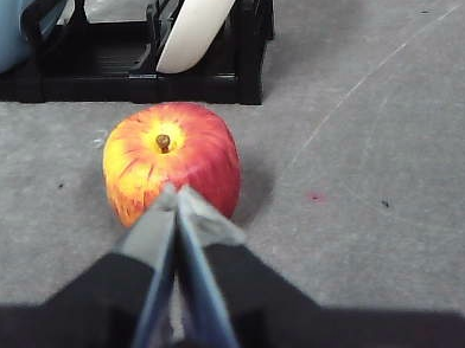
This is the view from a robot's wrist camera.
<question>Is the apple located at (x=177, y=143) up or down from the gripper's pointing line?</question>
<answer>down</answer>
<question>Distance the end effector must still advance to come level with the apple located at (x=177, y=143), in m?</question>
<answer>0.127 metres</answer>
